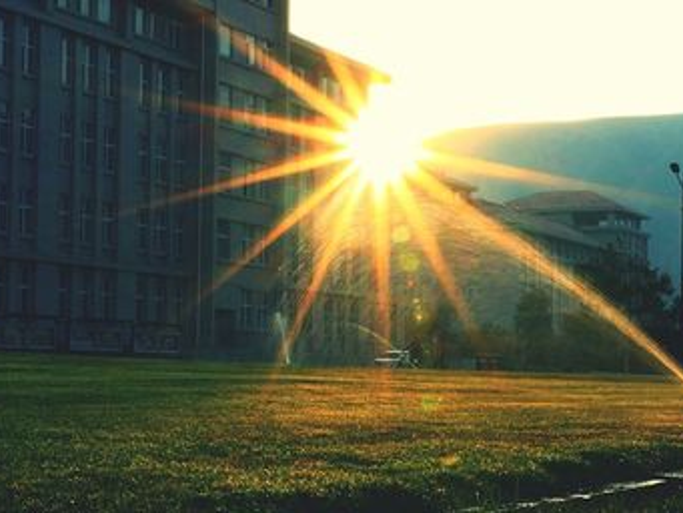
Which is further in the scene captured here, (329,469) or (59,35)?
(59,35)

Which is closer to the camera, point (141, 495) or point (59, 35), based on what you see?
point (141, 495)

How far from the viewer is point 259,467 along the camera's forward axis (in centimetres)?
1141

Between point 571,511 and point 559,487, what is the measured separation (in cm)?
188

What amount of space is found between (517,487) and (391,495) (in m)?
1.38

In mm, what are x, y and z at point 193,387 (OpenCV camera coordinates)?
(-2482, 2201, 26022)

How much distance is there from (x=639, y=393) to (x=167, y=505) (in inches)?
970

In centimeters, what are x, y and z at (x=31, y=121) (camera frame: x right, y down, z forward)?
(-1523, -664, 7656)

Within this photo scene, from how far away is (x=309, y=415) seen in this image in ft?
60.2

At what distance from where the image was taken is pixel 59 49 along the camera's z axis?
78.1 m

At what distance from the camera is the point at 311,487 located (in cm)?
1028

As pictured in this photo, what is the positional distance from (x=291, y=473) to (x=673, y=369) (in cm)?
6500

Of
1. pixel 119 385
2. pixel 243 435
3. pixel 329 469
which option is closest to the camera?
pixel 329 469

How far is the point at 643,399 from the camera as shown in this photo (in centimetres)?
2858

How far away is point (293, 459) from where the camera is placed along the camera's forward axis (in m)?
12.2

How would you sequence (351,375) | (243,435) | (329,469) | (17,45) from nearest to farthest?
(329,469) < (243,435) < (351,375) < (17,45)

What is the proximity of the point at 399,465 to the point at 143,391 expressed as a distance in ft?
39.6

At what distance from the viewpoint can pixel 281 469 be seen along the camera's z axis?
11.3 metres

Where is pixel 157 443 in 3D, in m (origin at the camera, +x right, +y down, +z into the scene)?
(-1.54, 1.57, 12.99)

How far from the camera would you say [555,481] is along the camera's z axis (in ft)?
39.2

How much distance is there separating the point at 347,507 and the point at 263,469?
152 centimetres

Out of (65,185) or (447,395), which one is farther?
(65,185)

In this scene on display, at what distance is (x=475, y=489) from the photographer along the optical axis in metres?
11.0
